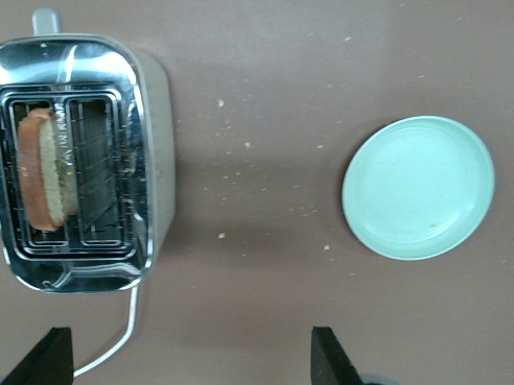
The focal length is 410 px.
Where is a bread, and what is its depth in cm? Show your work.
Location: (46, 177)
Endpoints: (35, 108), (55, 230)
Apparent size = sqrt((55 - 35)^2 + (230 - 108)^2) = 124 px
Actual size: about 10.9 cm
Distance = focal length * actual size / apparent size = 410 * 10.9 / 124 = 36.0 cm
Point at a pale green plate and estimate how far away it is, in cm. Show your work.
Location: (418, 184)
Endpoints: (343, 187), (493, 187)
Apparent size = 493 - 343 = 150 px
Actual size: about 20.0 cm
Distance = focal length * actual size / apparent size = 410 * 20.0 / 150 = 54.7 cm
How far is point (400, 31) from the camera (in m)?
0.51
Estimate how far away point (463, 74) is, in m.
0.52
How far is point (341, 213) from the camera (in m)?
0.57
